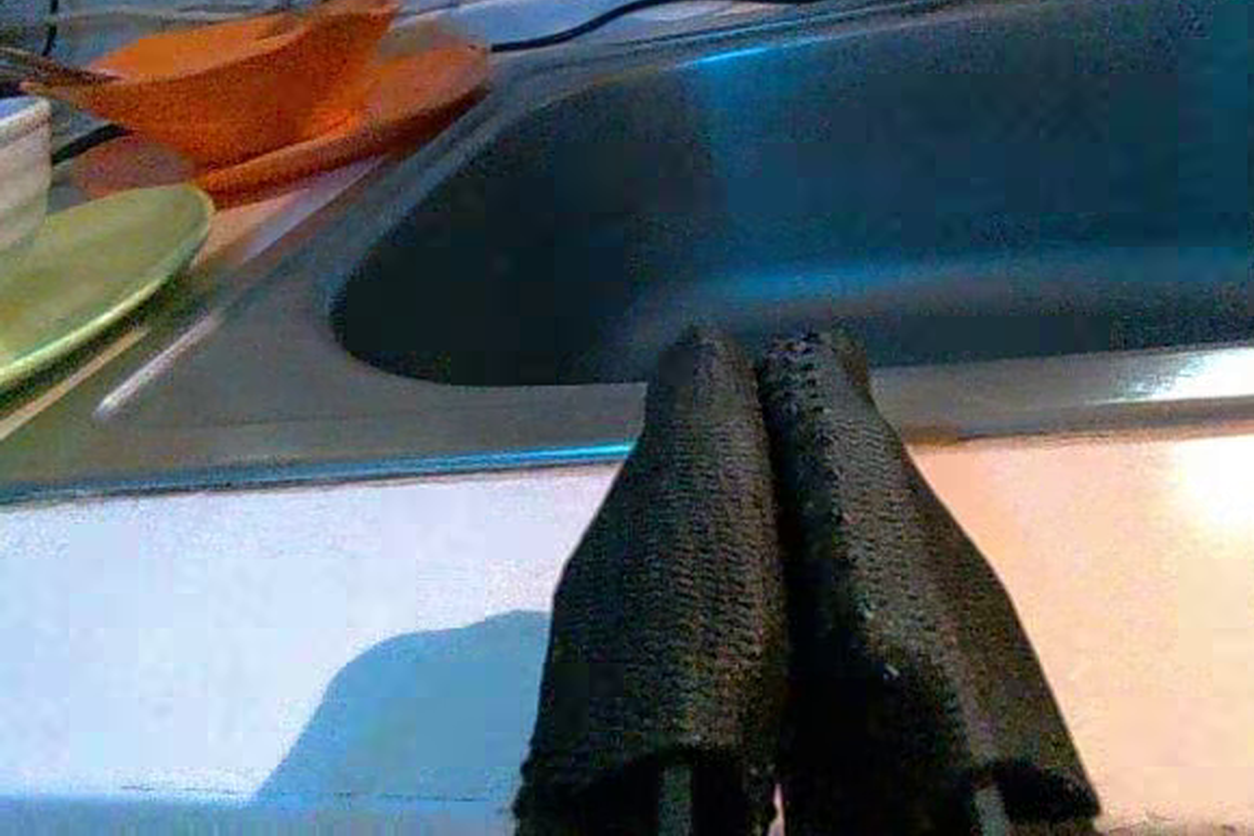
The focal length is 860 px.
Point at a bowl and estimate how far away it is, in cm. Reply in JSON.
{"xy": [27, 170], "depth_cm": 25.8}
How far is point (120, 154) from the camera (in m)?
0.450
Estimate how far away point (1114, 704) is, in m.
0.098
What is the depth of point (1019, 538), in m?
0.123
